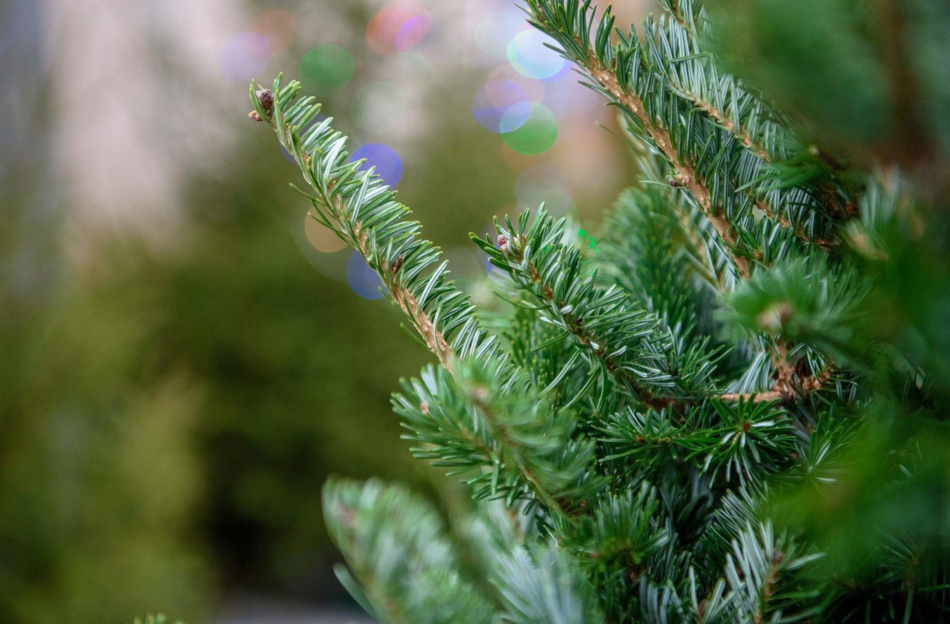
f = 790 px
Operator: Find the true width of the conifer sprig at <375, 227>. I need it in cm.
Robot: About 2.6 centimetres
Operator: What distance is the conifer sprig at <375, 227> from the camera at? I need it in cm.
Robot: About 31.5 centimetres
